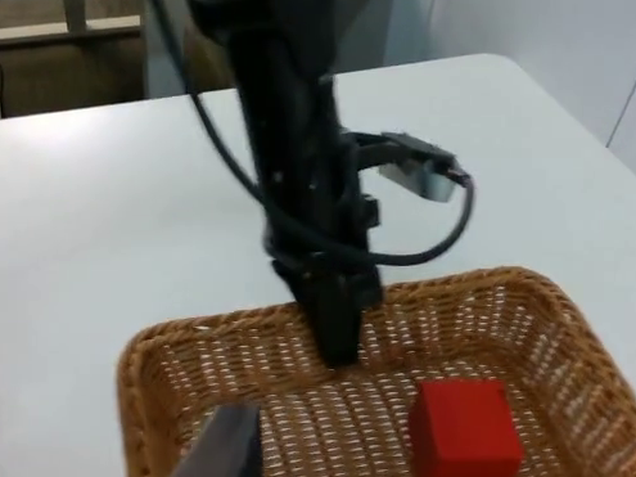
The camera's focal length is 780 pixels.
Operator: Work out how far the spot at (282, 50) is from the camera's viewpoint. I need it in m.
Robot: The depth is 0.393 meters.
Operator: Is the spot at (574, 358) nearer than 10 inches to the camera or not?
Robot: no
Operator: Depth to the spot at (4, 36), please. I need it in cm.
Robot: I'd estimate 226.5 centimeters.
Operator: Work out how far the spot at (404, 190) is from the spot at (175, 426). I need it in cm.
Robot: They're about 37.1 centimeters apart.
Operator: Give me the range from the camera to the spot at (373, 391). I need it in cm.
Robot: It's about 57.4 centimeters away.
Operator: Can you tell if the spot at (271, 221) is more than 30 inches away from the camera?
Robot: no
